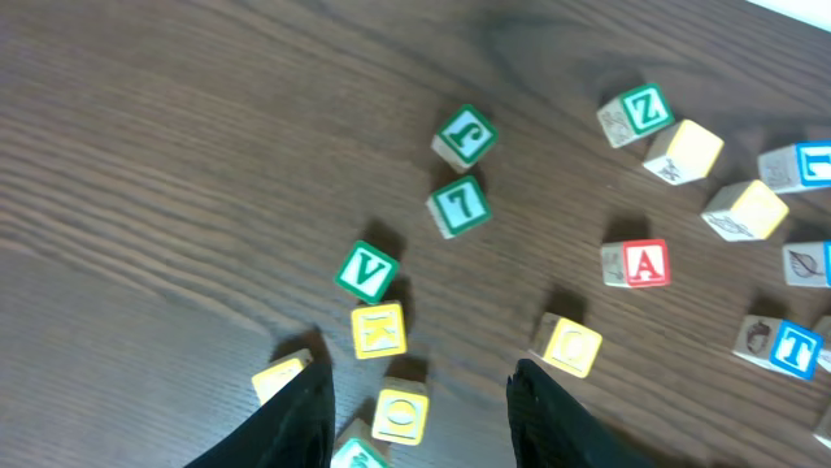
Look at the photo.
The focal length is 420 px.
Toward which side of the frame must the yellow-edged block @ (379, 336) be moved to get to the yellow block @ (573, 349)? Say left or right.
Right.

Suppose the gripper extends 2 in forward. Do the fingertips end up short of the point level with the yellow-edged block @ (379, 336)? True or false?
True.

